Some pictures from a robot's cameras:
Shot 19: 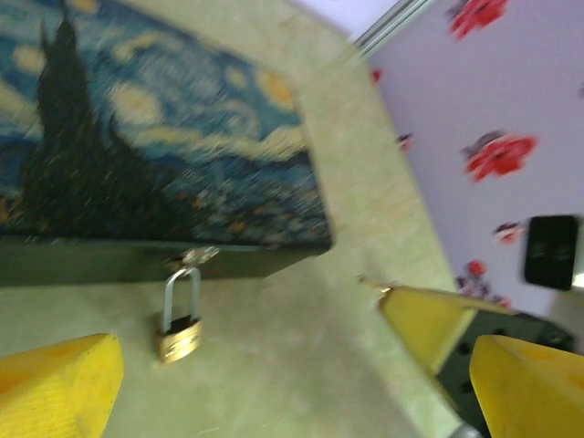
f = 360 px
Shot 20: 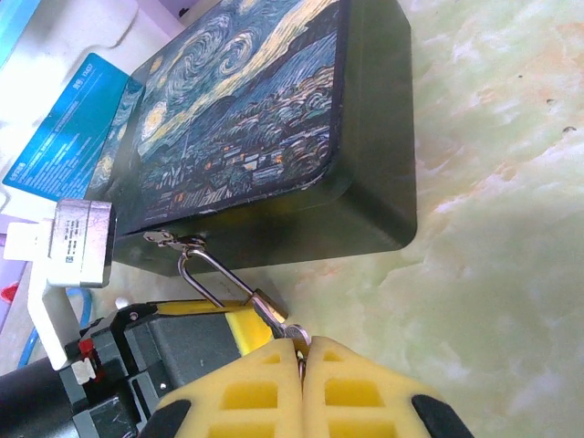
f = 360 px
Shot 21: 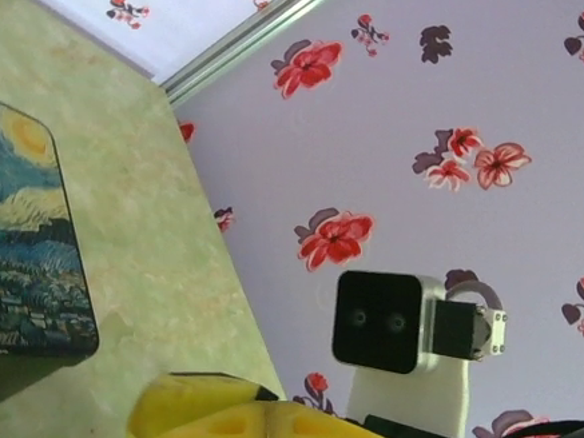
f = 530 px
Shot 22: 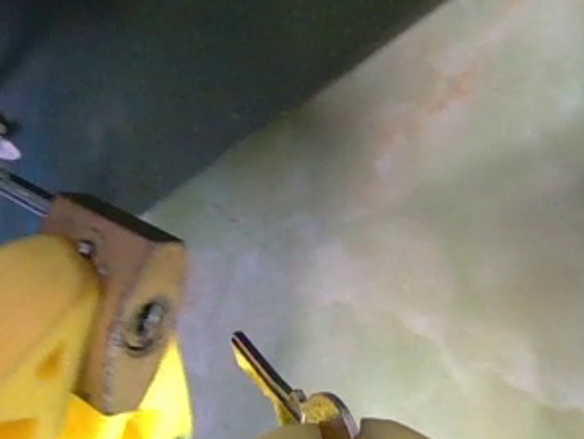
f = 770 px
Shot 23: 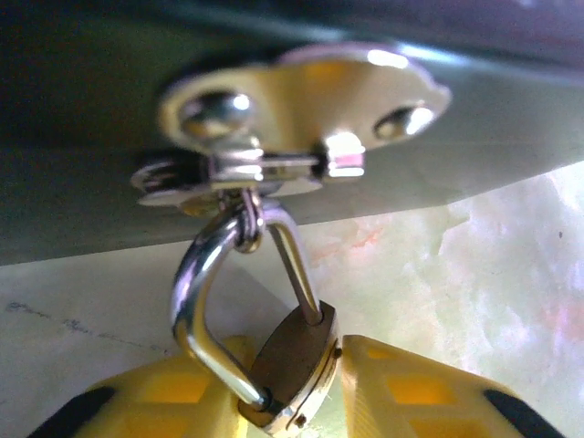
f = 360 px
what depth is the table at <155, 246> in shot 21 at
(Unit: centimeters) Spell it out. fifty-nine centimetres
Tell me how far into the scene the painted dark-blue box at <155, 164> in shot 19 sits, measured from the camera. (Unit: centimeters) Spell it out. twenty-one centimetres
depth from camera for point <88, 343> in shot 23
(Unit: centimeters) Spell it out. eight centimetres
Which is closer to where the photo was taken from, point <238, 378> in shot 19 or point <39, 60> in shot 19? point <39, 60> in shot 19
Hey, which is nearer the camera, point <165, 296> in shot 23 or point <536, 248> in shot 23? point <165, 296> in shot 23
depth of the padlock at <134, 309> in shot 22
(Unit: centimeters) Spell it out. twelve centimetres
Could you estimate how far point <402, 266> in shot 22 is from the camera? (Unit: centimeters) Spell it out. fifteen centimetres
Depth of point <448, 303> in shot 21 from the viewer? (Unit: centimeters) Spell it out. twenty-one centimetres
